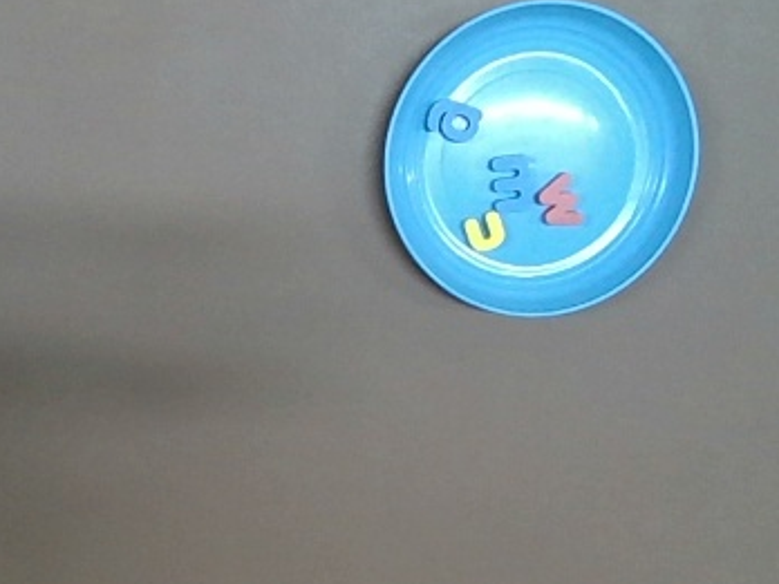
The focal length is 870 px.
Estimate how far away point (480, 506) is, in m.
0.620
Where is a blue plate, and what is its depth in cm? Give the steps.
Location: (542, 139)
Edge pixels: (541, 1), (541, 314)
Size in pixels = 314 − 1 = 313 px
Real size ≈ 19.5 cm
Depth = focal length × real size / size in pixels = 870 × 19.5 / 313 = 54.2 cm
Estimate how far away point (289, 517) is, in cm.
62.7
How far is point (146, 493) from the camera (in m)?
0.626
